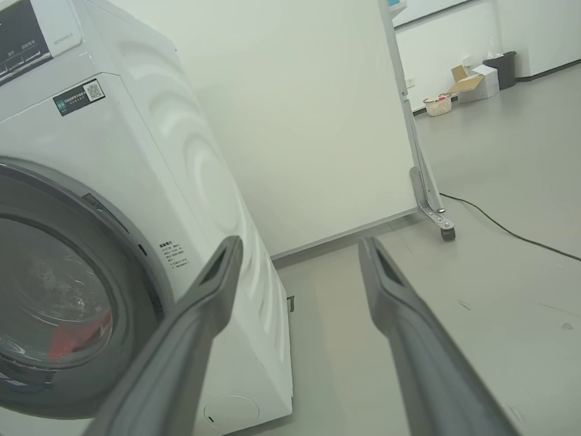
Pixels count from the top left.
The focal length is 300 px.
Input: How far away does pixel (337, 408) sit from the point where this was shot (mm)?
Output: 573 millimetres
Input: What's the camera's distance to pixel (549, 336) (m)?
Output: 0.541 metres
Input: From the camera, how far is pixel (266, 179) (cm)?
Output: 102.3 centimetres
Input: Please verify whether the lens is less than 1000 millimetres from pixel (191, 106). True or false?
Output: true
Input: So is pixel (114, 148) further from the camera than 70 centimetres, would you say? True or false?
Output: false
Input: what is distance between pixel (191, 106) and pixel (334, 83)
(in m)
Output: 0.468 metres
